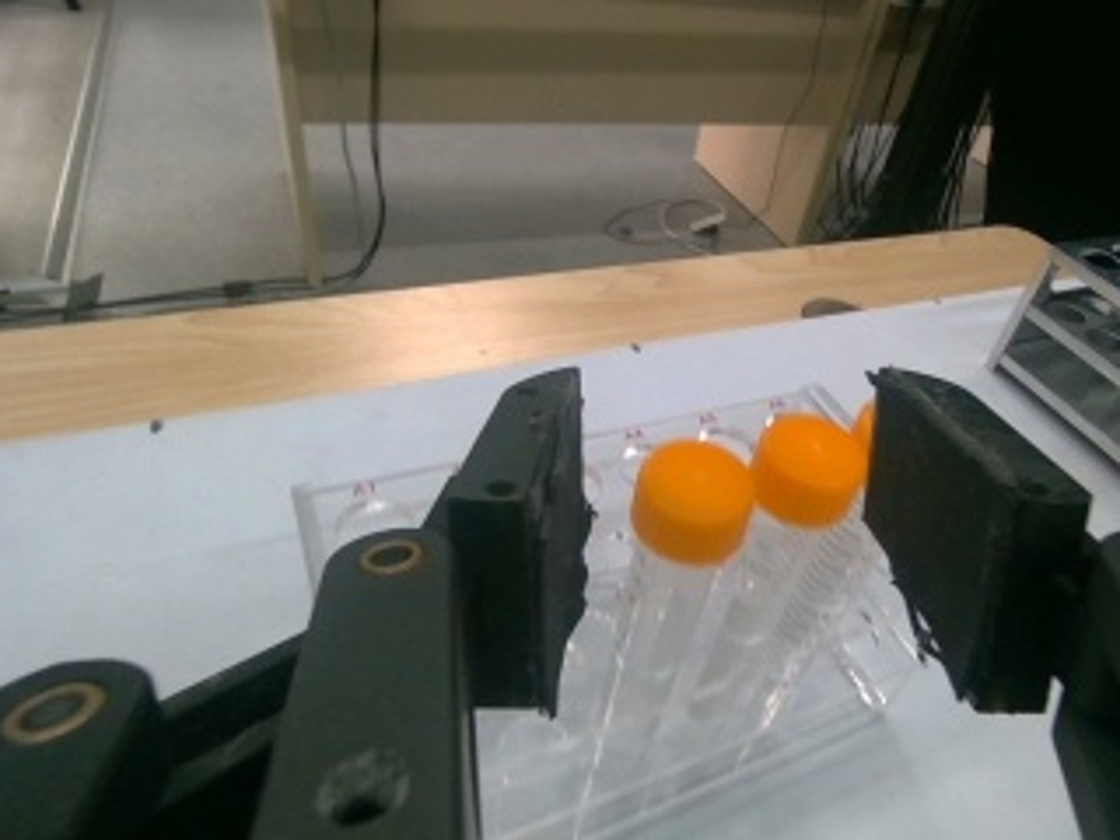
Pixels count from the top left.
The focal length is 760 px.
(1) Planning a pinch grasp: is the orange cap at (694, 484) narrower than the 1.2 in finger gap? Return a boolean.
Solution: true
